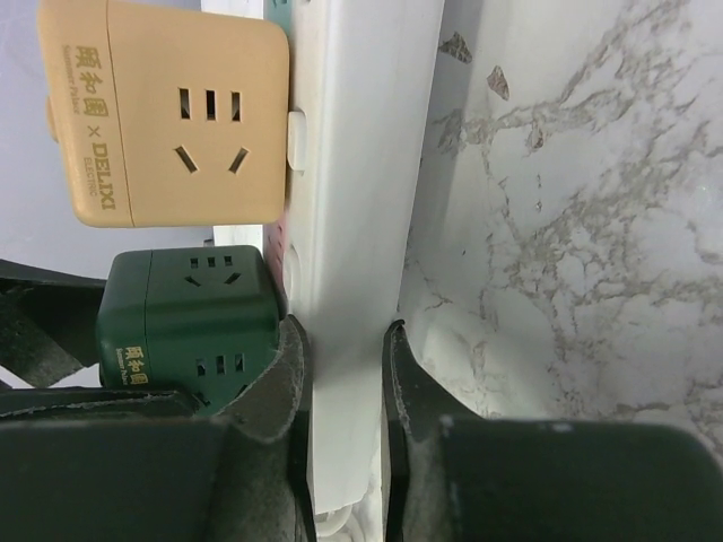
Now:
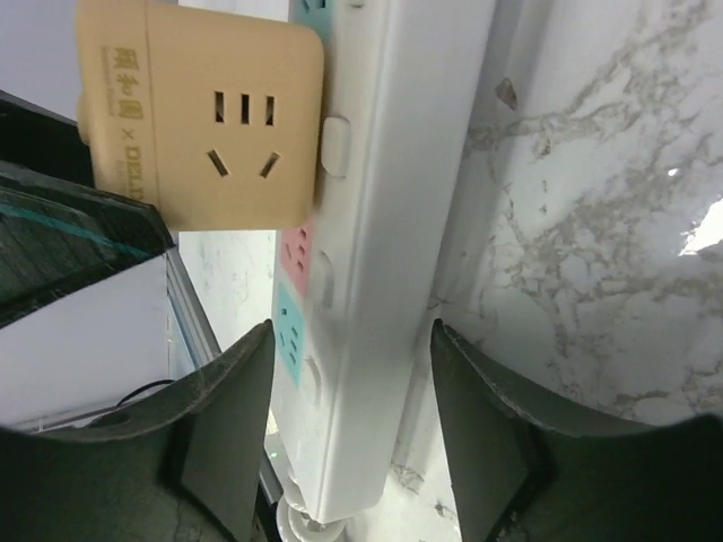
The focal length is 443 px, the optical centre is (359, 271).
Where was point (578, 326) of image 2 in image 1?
[577, 331]
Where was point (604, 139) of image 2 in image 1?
[597, 130]
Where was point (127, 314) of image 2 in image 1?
hidden
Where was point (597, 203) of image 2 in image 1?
[591, 200]
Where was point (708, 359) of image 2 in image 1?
[711, 371]
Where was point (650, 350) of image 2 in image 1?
[649, 358]
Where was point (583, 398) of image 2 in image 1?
[583, 406]
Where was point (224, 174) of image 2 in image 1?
moved
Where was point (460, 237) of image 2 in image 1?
[459, 235]
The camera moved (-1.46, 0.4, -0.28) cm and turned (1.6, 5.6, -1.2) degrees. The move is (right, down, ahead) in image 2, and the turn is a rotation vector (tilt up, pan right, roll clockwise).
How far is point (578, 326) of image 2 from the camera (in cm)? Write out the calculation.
Same point in image 1: (577, 331)
Lens distortion: small
Without the rotation = (577, 331) rotated by (-1.6, -5.6, 1.2) degrees = (525, 345)
Shift in x = 525 − 578 = -53 px
Pixels from centre = 525 − 359 = 166 px
Depth = (focal length × move right − pixels from centre × move ahead) ÷ shift = (443 × (-1.46) − 166 × (-0.28)) ÷ (-53) = (-646.78 − (-46.48)) ÷ (-53) = -600.3 ÷ (-53) = 11.3 cm
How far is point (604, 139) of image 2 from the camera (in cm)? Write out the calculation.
Same point in image 1: (597, 130)
Lens distortion: small
Without the rotation = (597, 130) rotated by (-1.6, -5.6, 1.2) degrees = (545, 154)
Shift in x = 545 − 604 = -59 px
Pixels from centre = 545 − 359 = 186 px
Depth = (focal length × move right − pixels from centre × move ahead) ÷ shift = (443 × (-1.46) − 186 × (-0.28)) ÷ (-59) = (-646.78 − (-52.08)) ÷ (-59) = -594.7 ÷ (-59) = 10.1 cm
